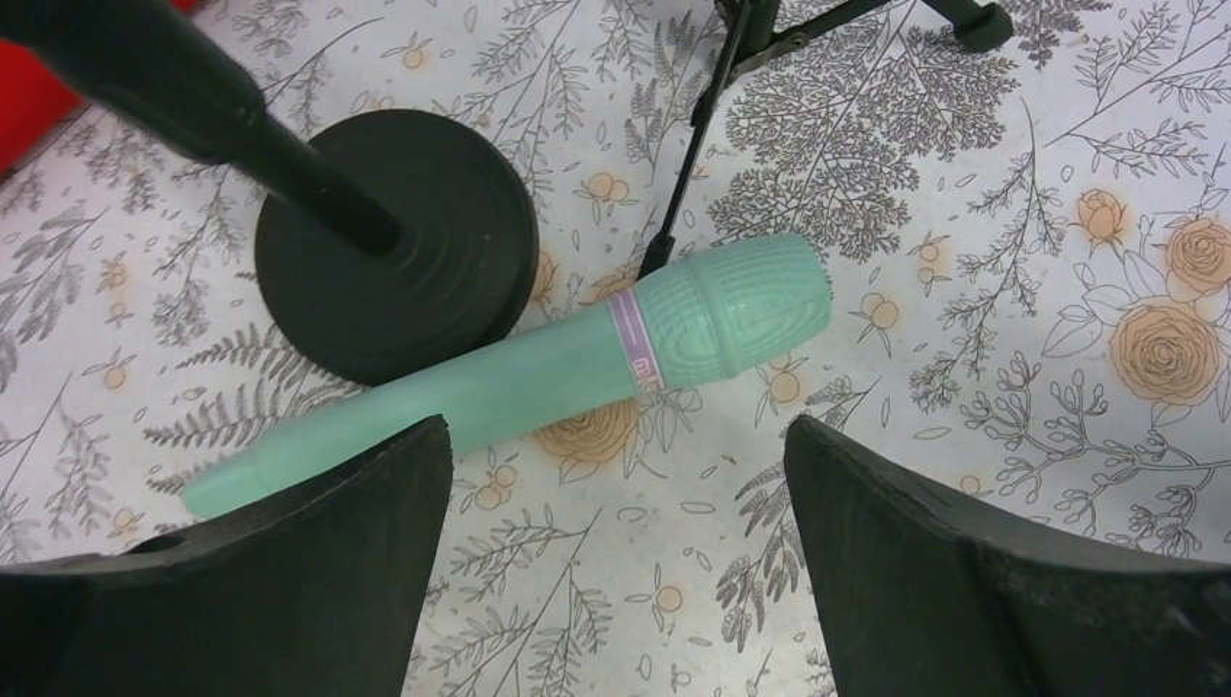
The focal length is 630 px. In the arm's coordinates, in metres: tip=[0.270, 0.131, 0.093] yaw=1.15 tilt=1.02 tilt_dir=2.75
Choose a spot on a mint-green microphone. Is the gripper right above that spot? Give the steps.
Mint-green microphone: at (732, 305)
Where the gripper would land: (631, 439)
Error right in the image ≈ 0.033 m
Error up in the image ≈ 0.041 m
Image right, in the arm's axes = (cos(yaw), sin(yaw)) = (cos(1.15), sin(1.15)) = (0.408, 0.913)
Image up, in the arm's axes = (-sin(yaw), cos(yaw)) = (-0.913, 0.408)
Move = error right × image right + error up × image up = 0.033 × (0.408, 0.913) + 0.041 × (-0.913, 0.408) = (-0.024, 0.047) m
New position = tip + move = (0.270, 0.131) + (-0.024, 0.047) = (0.246, 0.178) m
Distance to move = √((-0.024)² + 0.047²) = 0.053 m
Lined up (within 0.02 m)? 0.053 ≥ 0.02, so no
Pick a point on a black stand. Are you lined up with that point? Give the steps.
Black stand: at (754, 44)
Where the gripper would land: (631, 439)
Error right in the image ≈ 0.046 m
Error up in the image ≈ 0.143 m
Image right, in the arm's axes = (cos(yaw), sin(yaw)) = (cos(1.15), sin(1.15)) = (0.408, 0.913)
Image up, in the arm's axes = (-sin(yaw), cos(yaw)) = (-0.913, 0.408)
Move = error right × image right + error up × image up = 0.046 × (0.408, 0.913) + 0.143 × (-0.913, 0.408) = (-0.112, 0.100) m
New position = tip + move = (0.270, 0.131) + (-0.112, 0.100) = (0.158, 0.231) m
Distance to move = √((-0.112)² + 0.100²) = 0.150 m
Lined up (within 0.02 m)? 0.150 ≥ 0.02, so no
